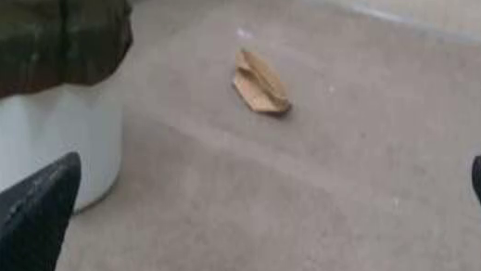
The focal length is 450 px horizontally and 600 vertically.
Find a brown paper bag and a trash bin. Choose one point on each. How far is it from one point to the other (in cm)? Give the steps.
Brown paper bag: at (261, 83), depth ≈ 99.4 cm
Trash bin: at (36, 58), depth ≈ 54.4 cm
Difference in the image plane ≈ 29.8 cm
Depth difference = 99.4 - 54.4 = 45.0 cm
Total distance = √(difference in the image plane² + depth difference²) = √(29.8² + 45.0²) = 54.0 cm
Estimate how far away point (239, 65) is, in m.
1.05
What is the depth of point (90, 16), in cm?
54.9
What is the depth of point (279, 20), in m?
1.35
